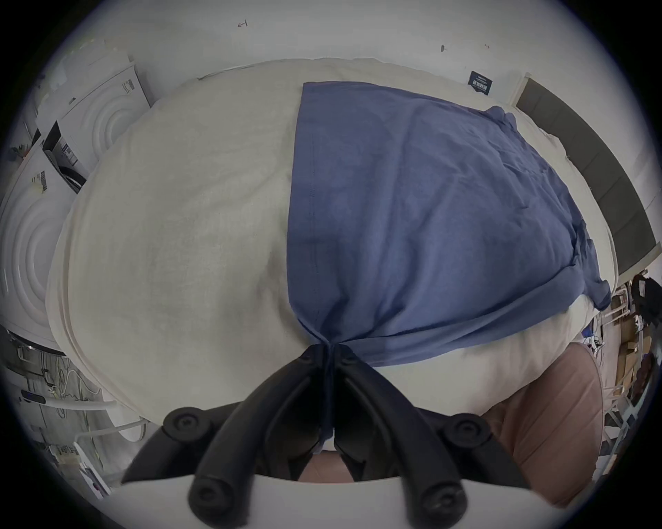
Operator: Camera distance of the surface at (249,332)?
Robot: About 125 mm.
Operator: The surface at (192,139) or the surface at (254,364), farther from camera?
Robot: The surface at (192,139).
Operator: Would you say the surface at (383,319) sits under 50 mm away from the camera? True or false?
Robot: False.
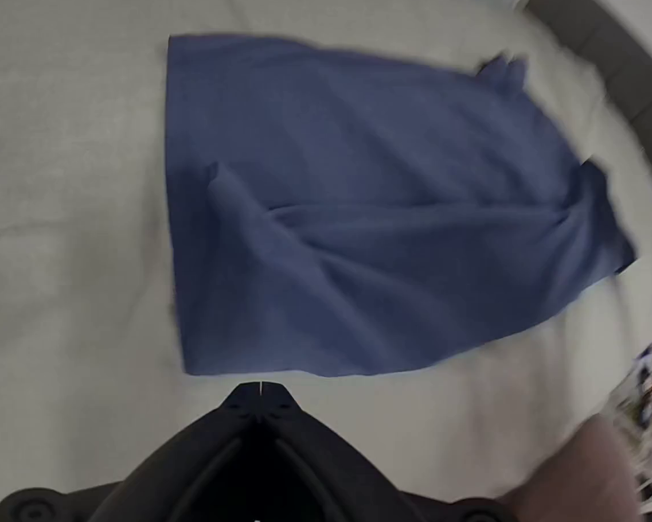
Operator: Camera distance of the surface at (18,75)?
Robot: About 198 mm.
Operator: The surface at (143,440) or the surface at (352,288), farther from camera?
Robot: The surface at (352,288).
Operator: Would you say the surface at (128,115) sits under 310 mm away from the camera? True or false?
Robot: True.
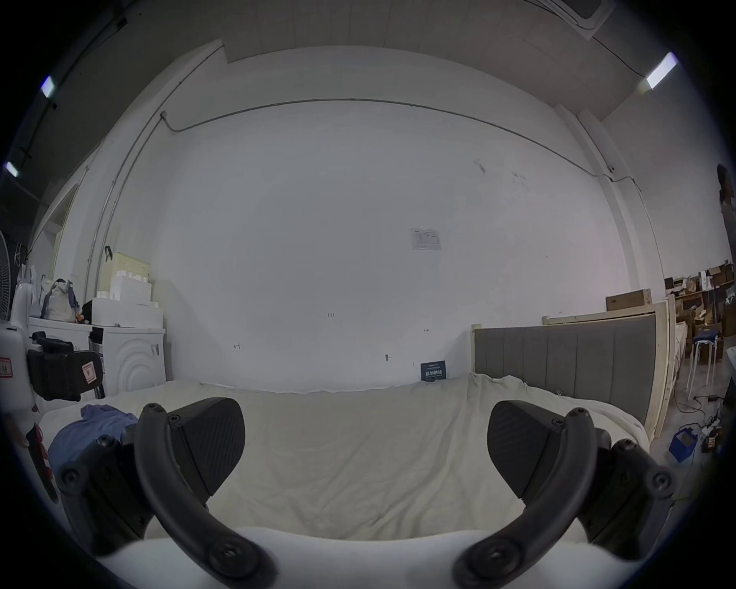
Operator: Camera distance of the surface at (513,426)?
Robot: About 64 mm.
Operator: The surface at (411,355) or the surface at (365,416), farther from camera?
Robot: The surface at (411,355).
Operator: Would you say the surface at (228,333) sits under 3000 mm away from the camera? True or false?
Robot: True.
